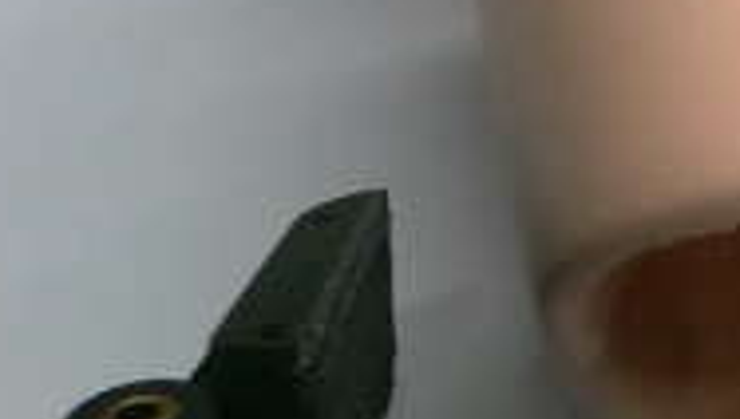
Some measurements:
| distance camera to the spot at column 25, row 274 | 153 millimetres |
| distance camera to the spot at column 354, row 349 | 82 millimetres |
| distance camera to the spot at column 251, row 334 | 73 millimetres |
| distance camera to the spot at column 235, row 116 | 178 millimetres |
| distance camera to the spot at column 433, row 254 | 153 millimetres |
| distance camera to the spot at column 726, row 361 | 122 millimetres |
